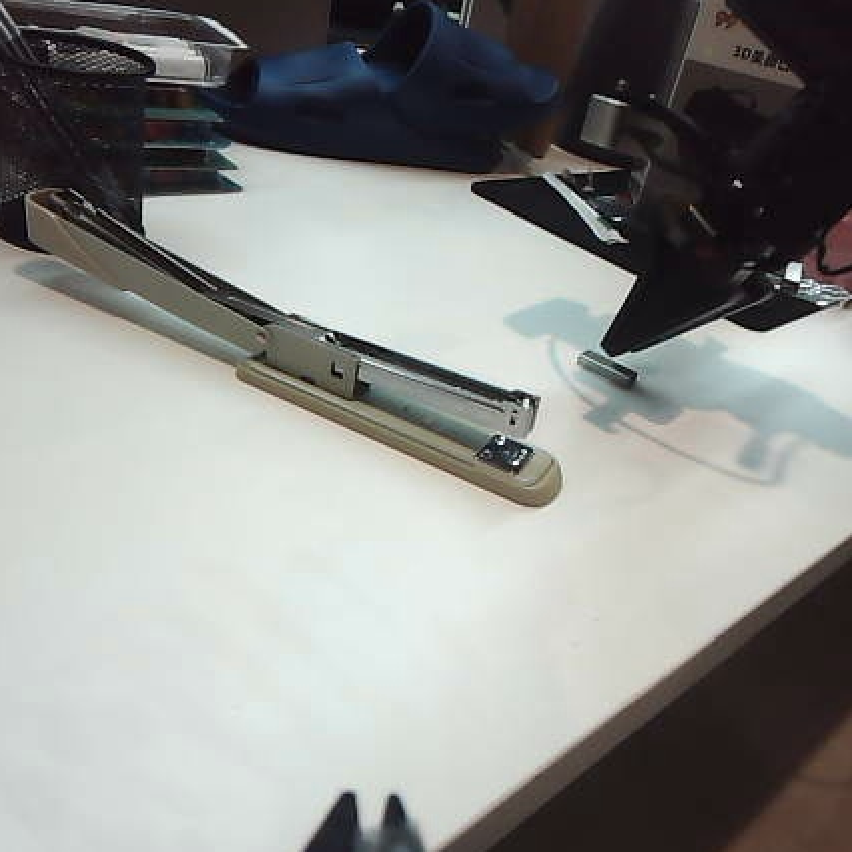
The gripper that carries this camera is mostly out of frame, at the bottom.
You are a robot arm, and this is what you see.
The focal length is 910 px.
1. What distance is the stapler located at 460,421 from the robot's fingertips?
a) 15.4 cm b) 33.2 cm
b)
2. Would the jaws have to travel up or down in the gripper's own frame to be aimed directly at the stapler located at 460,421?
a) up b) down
b)
